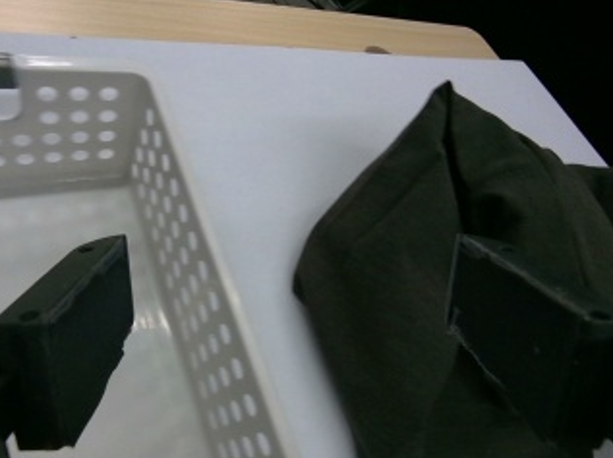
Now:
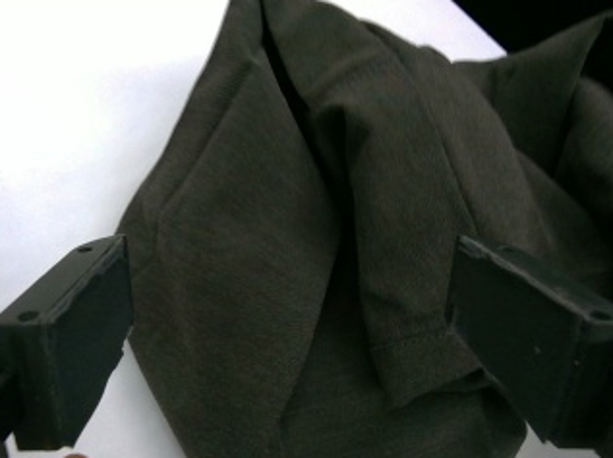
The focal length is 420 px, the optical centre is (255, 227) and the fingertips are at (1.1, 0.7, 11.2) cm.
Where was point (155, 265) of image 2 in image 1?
[339, 280]
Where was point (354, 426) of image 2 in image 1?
[469, 426]
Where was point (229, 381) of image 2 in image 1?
[402, 371]
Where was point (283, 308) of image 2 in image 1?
[440, 329]
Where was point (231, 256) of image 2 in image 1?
[410, 285]
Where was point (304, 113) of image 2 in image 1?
[465, 192]
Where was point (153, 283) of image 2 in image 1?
[338, 294]
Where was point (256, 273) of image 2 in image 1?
[423, 301]
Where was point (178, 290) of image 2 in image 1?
[367, 303]
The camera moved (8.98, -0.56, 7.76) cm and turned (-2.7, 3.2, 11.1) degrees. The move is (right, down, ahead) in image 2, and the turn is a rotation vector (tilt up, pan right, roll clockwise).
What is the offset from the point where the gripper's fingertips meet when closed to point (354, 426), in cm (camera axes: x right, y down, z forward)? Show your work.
In image 1: (469, 426)
Lens distortion: small
Without the rotation = (469, 426) rotated by (2.7, -3.2, -11.1) degrees = (467, 357)
Parallax in x = 467 - 354 = 113 px
Pixels from centre = 467 - 255 = 212 px
Depth = (focal length · move right - pixels from centre · move ahead) / parallax = (420 · 8.98 - 212 · 7.76) / 113 = (3771.6 - 1645.12) / 113 = 2126.48 / 113 = 18.8 cm
Right of the camera = (x - centre x) · depth / focal length = (354 - 255) · 18.8 / 420 = 4.4 cm
Down from the camera = (y - centre y) · depth / focal length = (426 - 227) · 18.8 / 420 = 8.9 cm
From the fingertips = (right, down, depth) - fingertips = (4.4, 8.9, 18.8) - (1.1, 0.7, 11.2) = (3.3, 8.2, 7.6) cm
Between the fingers? no
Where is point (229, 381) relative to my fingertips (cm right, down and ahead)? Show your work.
In image 1: (402, 371)
Lens distortion: small
Without the rotation = (402, 371) rotated by (2.7, -3.2, -11.1) degrees = (397, 319)
Parallax in x = 397 - 229 = 168 px
Pixels from centre = 397 - 255 = 142 px
Depth = (focal length · move right - pixels from centre · move ahead) / parallax = (420 · 8.98 - 142 · 7.76) / 168 = (3771.6 - 1101.92) / 168 = 2669.68 / 168 = 15.9 cm
Right of the camera = (x - centre x) · depth / focal length = (229 - 255) · 15.9 / 420 = -1.0 cm
Down from the camera = (y - centre y) · depth / focal length = (381 - 227) · 15.9 / 420 = 5.8 cm
From the fingertips = (right, down, depth) - fingertips = (-1.0, 5.8, 15.9) - (1.1, 0.7, 11.2) = (-2.1, 5.1, 4.7) cm
Between the fingers? no
